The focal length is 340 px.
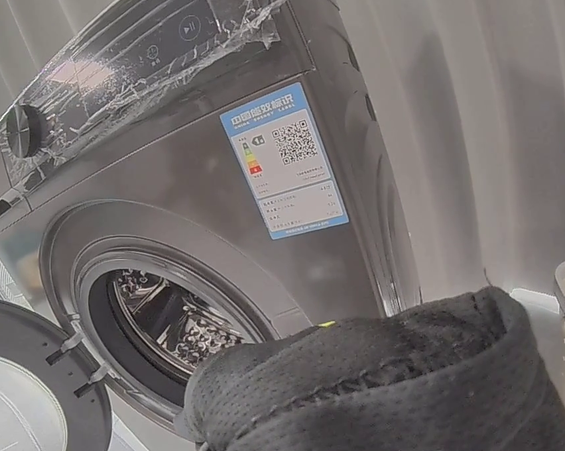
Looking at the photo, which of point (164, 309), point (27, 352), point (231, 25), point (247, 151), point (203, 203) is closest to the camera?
point (231, 25)

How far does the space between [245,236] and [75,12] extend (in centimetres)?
91.5

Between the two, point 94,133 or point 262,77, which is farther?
point 94,133

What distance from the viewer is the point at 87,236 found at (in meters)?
0.387

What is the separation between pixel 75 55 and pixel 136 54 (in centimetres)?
8.1

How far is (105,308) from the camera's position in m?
0.502

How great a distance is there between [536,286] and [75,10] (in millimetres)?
1482

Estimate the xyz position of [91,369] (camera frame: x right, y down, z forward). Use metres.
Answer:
(-0.327, 0.246, 0.508)

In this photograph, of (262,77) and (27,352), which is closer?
(262,77)

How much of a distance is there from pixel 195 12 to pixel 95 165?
183 millimetres

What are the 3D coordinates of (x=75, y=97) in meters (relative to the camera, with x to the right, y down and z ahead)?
(-0.192, -0.124, 0.280)

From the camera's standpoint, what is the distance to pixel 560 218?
0.709 metres

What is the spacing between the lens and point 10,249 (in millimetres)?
454

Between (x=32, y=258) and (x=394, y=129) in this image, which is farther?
(x=394, y=129)

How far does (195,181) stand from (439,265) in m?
0.823

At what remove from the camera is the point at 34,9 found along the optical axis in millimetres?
779

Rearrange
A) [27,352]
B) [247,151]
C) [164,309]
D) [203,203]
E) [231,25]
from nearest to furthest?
1. [231,25]
2. [247,151]
3. [203,203]
4. [27,352]
5. [164,309]

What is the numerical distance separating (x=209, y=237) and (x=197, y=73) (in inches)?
5.83

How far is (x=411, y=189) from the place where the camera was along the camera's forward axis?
828 mm

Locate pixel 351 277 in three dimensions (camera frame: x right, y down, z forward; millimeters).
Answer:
(58, 44, 287)

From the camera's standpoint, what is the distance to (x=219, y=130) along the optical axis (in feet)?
0.855

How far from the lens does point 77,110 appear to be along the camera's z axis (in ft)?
0.931

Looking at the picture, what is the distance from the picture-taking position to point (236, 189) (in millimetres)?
281
